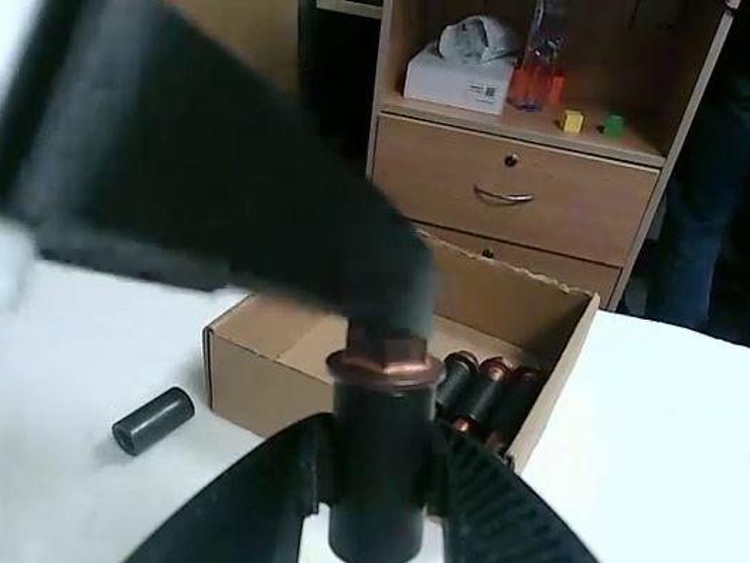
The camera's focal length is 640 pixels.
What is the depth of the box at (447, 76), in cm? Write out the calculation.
True span ≈ 18.1 cm
Edge pixels: (408, 69), (507, 87)
Span in pixels = √((507 − 408)² + (87 − 69)²) = 101 px
Distance = focal length × true span / span in pixels = 640 × 18.1 / 101 = 114.7 cm
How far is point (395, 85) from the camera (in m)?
1.189
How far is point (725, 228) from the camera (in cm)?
126.7
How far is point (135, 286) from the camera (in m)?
0.403
